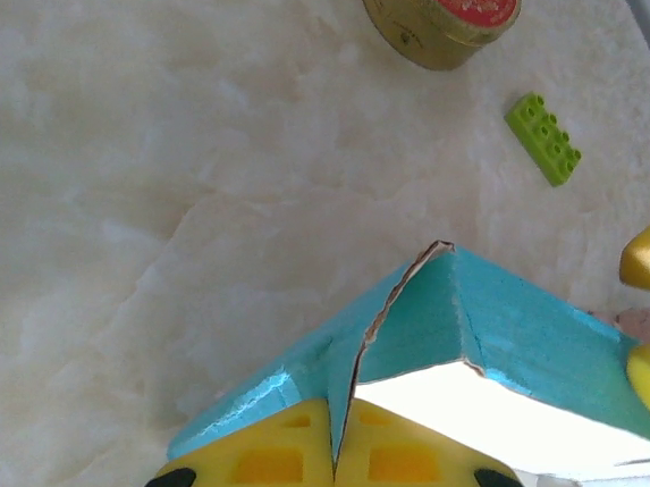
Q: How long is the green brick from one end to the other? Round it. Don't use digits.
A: six centimetres
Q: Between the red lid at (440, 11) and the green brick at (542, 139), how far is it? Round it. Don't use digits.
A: twelve centimetres
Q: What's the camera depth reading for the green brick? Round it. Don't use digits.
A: thirty-one centimetres
